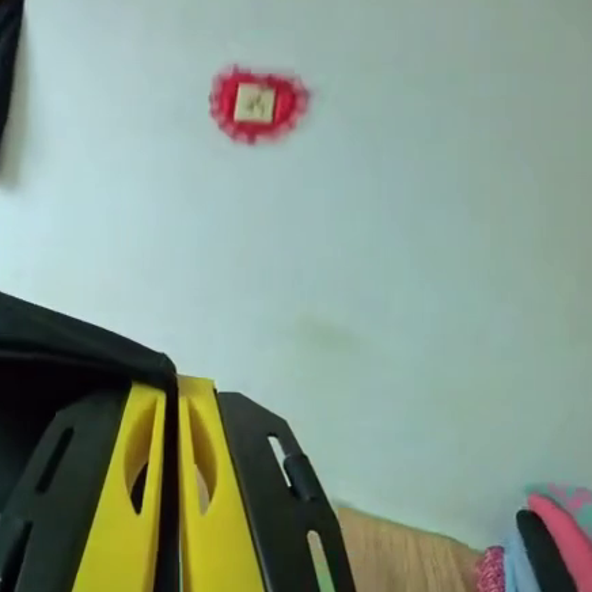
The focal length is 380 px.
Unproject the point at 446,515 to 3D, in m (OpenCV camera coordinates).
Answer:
(0.812, 0.994, 1.655)

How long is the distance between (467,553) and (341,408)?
3.278ft

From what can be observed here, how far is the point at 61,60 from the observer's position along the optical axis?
5.703 feet

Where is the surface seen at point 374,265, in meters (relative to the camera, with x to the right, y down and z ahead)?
(0.332, -0.134, 1.664)

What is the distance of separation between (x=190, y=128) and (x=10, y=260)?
1309mm

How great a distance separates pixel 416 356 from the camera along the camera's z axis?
1.652m

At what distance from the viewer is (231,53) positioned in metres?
1.676

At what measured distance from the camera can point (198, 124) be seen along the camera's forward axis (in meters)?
1.710

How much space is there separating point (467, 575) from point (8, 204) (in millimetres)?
3125

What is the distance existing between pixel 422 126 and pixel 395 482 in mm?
1567

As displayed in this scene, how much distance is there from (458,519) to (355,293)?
3.942 ft

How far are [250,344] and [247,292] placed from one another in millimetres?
233

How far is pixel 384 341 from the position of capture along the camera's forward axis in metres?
1.667

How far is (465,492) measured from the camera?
64.62 inches

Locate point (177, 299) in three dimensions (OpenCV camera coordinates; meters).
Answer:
(-0.556, 0.005, 1.755)

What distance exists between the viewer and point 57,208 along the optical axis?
5.895 feet

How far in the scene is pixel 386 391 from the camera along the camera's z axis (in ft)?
5.473

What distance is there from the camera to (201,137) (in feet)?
5.620
